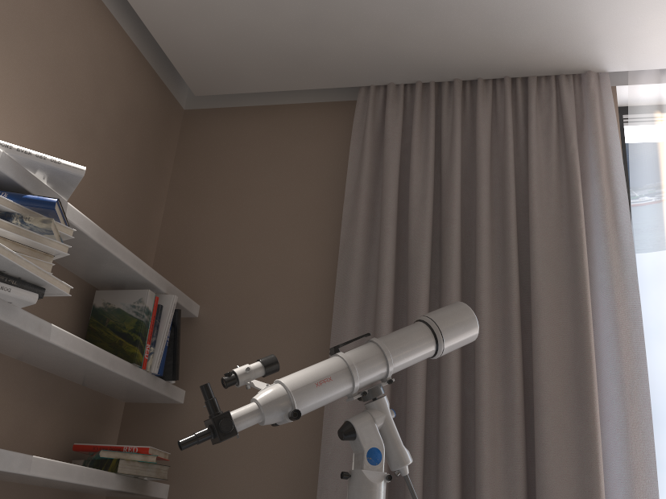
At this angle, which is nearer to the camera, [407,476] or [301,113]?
[407,476]

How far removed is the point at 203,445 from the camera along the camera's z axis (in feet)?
8.35

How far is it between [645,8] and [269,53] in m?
1.38

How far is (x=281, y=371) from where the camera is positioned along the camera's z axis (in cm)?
258

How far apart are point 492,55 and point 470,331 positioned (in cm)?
124

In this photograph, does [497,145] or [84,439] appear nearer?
[84,439]

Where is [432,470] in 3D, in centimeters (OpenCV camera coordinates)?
(31, 70, 223)

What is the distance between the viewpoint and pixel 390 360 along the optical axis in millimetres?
1734

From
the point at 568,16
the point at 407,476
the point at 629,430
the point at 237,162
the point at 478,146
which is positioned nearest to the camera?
the point at 407,476

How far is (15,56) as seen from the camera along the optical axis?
2.15 metres

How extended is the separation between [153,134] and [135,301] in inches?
32.8

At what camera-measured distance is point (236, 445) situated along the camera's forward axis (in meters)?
2.52

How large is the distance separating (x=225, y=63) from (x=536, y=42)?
1212mm

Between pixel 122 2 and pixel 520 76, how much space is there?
1536 millimetres

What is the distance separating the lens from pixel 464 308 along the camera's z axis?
189cm

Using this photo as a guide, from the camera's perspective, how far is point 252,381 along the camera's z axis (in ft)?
5.50

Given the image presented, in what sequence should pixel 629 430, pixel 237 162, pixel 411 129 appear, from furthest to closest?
pixel 237 162, pixel 411 129, pixel 629 430

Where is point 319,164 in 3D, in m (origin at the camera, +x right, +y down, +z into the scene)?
(-0.05, -0.35, 2.90)

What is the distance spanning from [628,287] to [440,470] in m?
0.86

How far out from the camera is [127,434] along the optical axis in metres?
2.63

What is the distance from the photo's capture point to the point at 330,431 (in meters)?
2.34

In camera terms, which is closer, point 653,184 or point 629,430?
point 629,430

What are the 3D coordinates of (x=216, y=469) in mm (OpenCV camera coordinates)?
(-401, 761, 2501)
